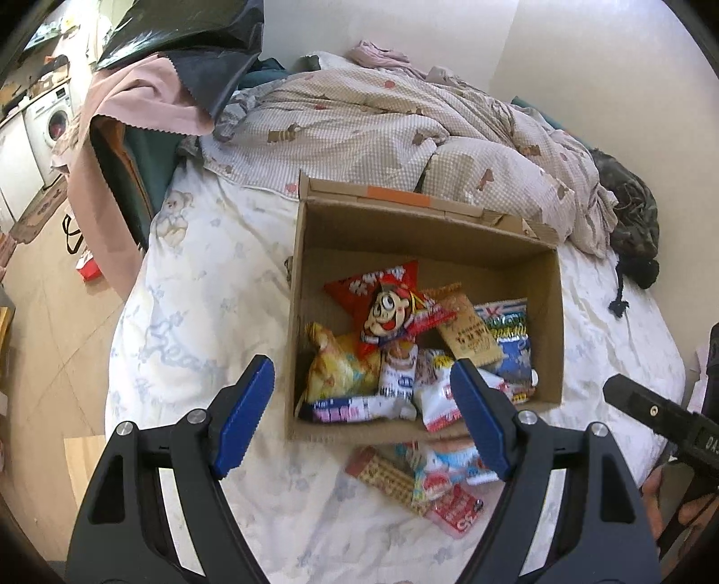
Q1. At what distance from the camera does the bed near (202, 305) appear?
A1. I'd estimate 0.301 m.

Q2. Is a yellow packet in the frame?
A2. yes

Q3. I'd like to know the distance between the spot at pixel (290, 337) and the spot at pixel (311, 92).
A3. 0.590 m or so.

Q4. Camera distance of the rumpled checked quilt near (382, 130)?
A4. Depth: 0.464 m.

Q5. Give a pixel on the cardboard box, and its distance along the optical axis in m.
A5. (310, 315), 0.286 m

